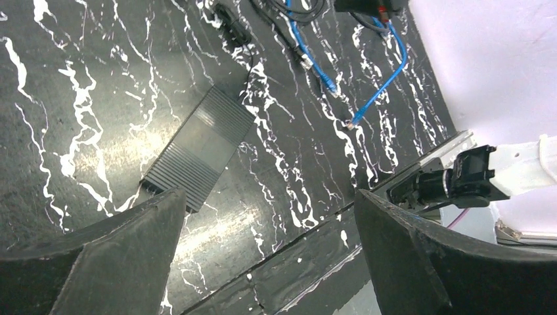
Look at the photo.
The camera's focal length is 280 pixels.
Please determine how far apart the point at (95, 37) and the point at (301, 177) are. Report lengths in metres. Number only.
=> 0.303
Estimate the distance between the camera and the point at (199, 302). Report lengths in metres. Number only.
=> 0.313
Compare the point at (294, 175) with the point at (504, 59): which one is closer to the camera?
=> point at (294, 175)
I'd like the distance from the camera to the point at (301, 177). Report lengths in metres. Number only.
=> 0.415
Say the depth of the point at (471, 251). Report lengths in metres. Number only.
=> 0.069
